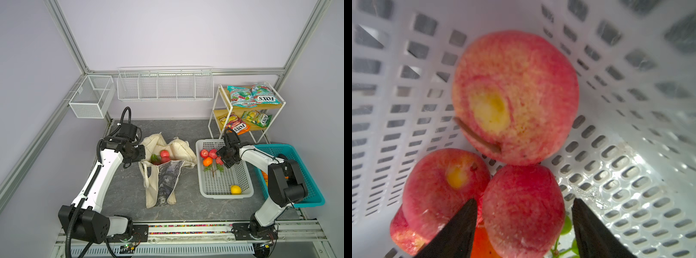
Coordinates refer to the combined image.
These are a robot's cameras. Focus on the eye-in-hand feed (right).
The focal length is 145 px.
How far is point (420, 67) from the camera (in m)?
0.064
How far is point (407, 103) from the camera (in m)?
0.072
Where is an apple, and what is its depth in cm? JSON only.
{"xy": [523, 214], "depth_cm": 7.1}
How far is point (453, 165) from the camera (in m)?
0.099
